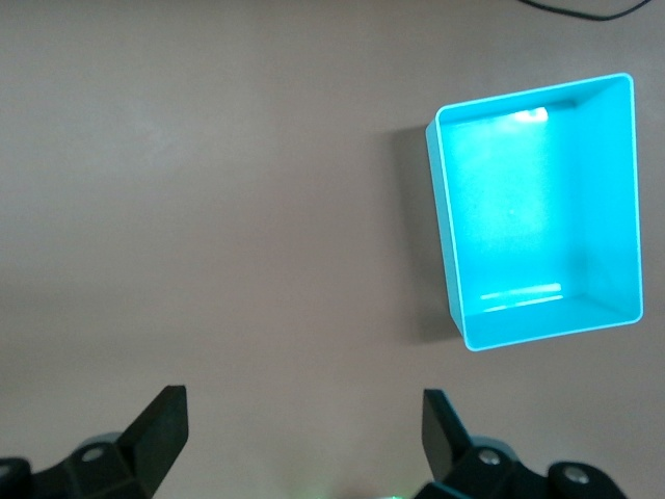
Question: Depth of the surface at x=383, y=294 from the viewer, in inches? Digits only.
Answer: 24.7

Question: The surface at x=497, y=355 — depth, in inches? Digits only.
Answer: 25.4

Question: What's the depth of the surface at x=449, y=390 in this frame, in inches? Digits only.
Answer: 25.8

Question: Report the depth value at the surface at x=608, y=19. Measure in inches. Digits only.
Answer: 22.0

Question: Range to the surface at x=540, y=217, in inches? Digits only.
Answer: 23.8

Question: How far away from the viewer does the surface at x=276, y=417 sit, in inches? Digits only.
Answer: 26.1

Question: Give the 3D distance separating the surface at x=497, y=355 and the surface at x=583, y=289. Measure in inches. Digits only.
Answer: 6.6

